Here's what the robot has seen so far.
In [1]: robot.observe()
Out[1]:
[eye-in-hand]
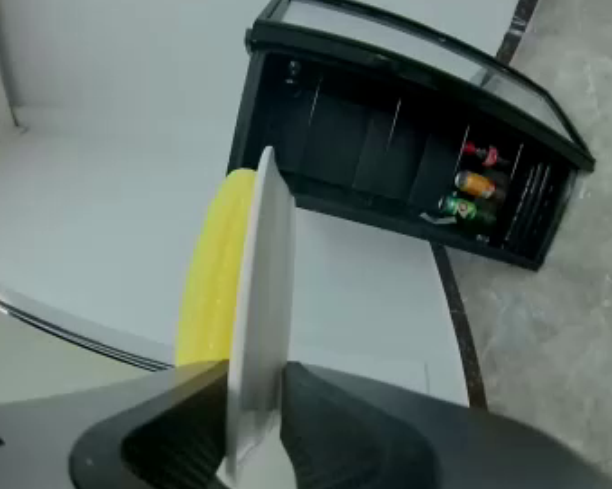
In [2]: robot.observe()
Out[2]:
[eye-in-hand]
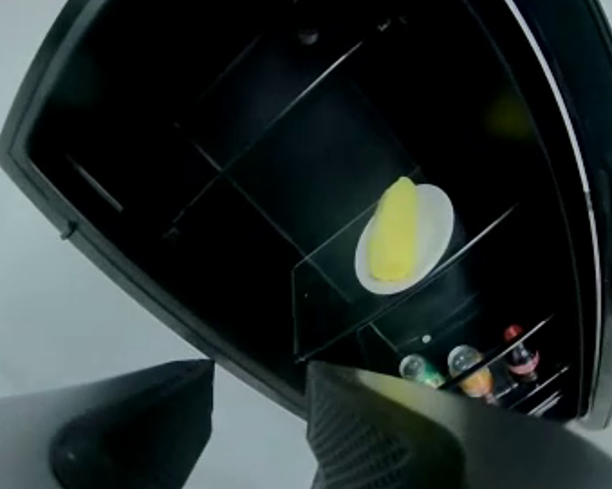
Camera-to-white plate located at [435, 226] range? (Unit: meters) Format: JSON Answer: {"answer_m": 0.28}
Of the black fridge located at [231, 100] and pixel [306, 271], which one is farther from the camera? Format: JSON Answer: {"answer": "pixel [306, 271]"}
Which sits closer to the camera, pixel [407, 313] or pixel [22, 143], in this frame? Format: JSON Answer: {"answer": "pixel [22, 143]"}
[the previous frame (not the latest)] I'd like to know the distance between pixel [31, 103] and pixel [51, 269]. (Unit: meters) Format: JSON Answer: {"answer_m": 1.32}
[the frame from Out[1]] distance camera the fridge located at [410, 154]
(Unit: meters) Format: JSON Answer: {"answer_m": 0.92}
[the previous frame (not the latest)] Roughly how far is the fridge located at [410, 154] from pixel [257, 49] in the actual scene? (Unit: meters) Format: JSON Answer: {"answer_m": 0.63}
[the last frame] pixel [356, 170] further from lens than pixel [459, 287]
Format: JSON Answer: {"answer": false}
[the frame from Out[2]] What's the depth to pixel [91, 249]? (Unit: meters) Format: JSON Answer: {"answer_m": 0.19}
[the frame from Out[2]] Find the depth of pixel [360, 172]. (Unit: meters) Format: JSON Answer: {"answer_m": 0.48}
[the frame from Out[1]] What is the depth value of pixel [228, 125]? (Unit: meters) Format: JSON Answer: {"answer_m": 1.23}
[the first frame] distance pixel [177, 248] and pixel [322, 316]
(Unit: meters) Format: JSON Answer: {"answer_m": 0.59}
